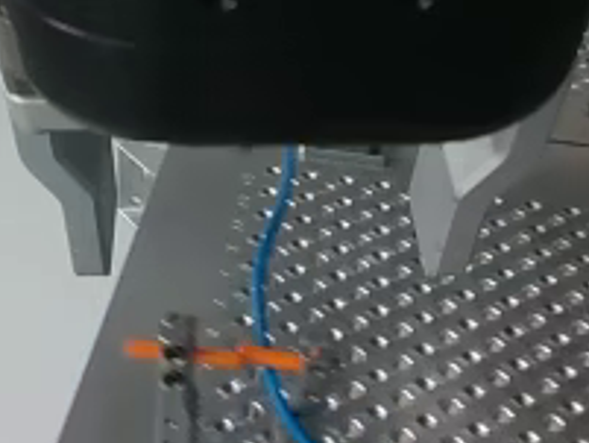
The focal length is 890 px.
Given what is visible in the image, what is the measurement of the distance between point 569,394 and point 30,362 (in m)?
0.98

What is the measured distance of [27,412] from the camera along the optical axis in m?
1.17

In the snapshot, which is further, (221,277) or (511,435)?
(221,277)

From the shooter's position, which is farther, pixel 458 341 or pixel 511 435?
pixel 458 341

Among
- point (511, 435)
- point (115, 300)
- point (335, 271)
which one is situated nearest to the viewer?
point (511, 435)

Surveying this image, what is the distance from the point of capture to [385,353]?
15.57 inches

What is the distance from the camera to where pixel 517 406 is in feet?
1.25

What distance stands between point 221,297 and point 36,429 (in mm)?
831

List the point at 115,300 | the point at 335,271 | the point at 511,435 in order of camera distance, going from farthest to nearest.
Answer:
the point at 335,271
the point at 115,300
the point at 511,435

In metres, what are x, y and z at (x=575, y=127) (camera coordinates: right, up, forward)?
(0.170, 0.057, 0.564)

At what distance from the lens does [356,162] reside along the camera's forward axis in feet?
1.67

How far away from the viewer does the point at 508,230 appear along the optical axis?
1.556 ft

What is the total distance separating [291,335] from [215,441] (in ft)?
0.22

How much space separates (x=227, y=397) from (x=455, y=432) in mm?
92

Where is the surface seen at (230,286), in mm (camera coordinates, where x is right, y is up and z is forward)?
(-30, -30, 417)

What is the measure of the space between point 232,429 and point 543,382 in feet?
0.45

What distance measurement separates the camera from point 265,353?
17.1 cm

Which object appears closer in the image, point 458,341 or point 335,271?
point 458,341

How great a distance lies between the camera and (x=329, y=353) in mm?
390

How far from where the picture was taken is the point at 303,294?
0.42 meters

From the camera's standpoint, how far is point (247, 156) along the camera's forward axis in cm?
50.2

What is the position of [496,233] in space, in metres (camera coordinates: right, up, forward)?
(0.103, -0.006, 0.471)

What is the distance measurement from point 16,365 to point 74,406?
0.93 metres
